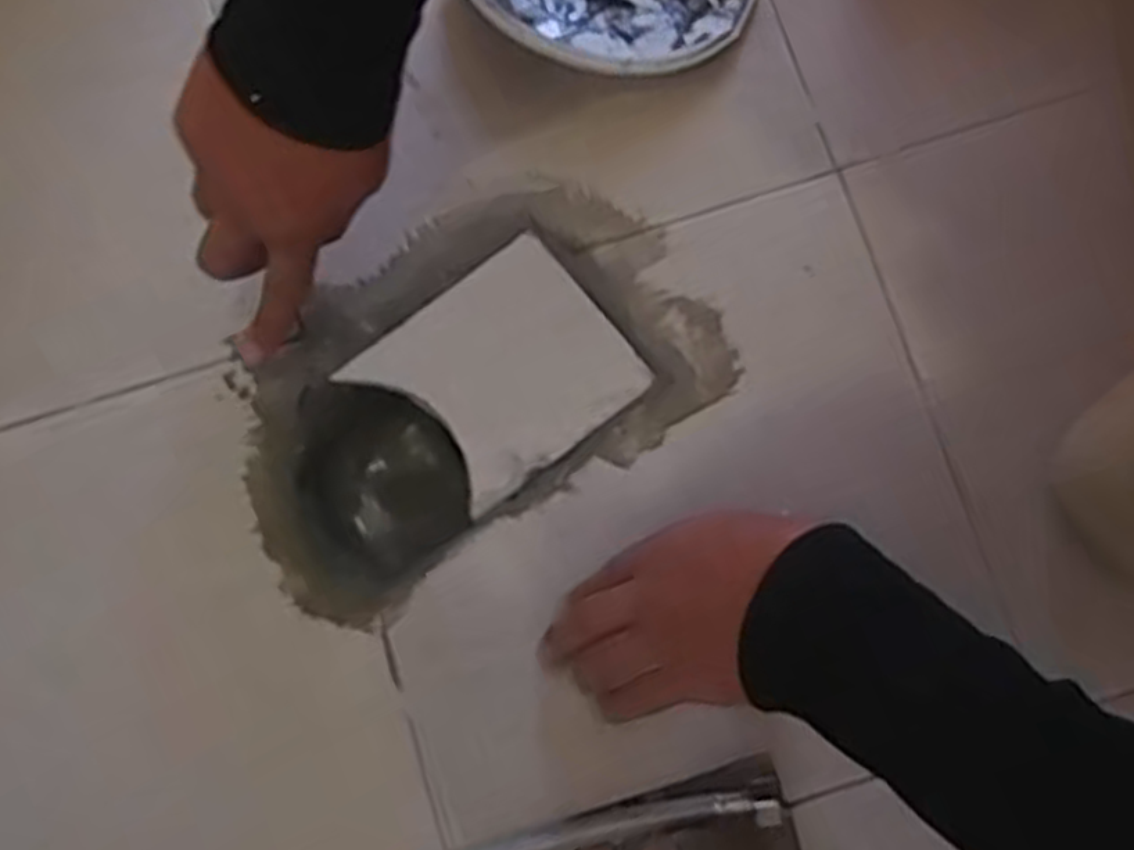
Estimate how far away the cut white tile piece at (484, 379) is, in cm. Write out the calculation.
Endpoints: (339, 380), (533, 234)
Physical size ~ 12.8 cm
Size in pixels = sqrt((533 - 339)**2 + (380 - 234)**2) = 243 px
Focal length ~ 1020 px
Distance = focal length * physical size / size in pixels = 1020 * 12.8 / 243 = 53.7 cm
